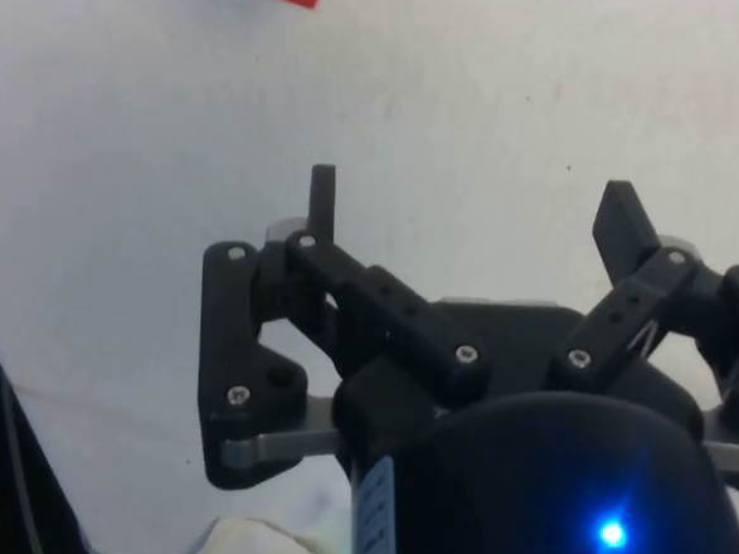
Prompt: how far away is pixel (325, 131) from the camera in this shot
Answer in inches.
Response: ~18.5 inches

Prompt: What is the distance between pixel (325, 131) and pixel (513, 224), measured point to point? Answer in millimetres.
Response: ~143 millimetres

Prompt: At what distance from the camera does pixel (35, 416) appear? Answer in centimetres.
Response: ~63.3 centimetres

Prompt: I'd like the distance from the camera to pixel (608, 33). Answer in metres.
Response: ~0.434 metres

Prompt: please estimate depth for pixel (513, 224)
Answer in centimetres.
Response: ~51.7 centimetres

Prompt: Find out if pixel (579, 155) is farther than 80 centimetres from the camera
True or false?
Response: false

